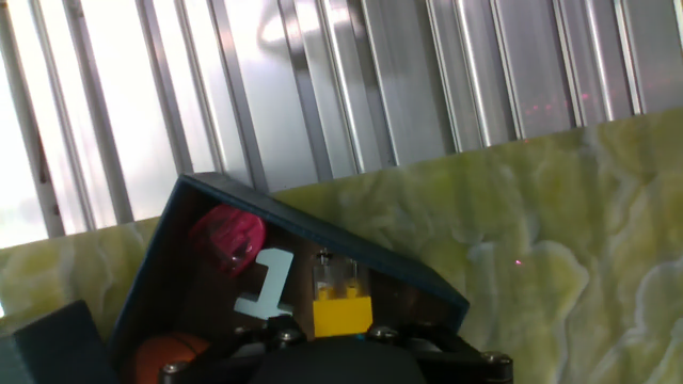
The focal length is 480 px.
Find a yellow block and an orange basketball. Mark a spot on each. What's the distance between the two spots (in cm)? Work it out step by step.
Yellow block: pixel (343, 315), depth ~ 25.4 cm
Orange basketball: pixel (174, 347), depth ~ 24.0 cm
Difference across the image ~ 8.4 cm
Depth difference = 25.4 - 24.0 = 1.4 cm
Distance = sqrt(difference across the image**2 + depth difference**2) = sqrt(8.4**2 + 1.4**2) = 8.5 cm
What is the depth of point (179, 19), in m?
0.280
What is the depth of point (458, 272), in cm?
29.6
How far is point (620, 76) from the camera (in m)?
0.300
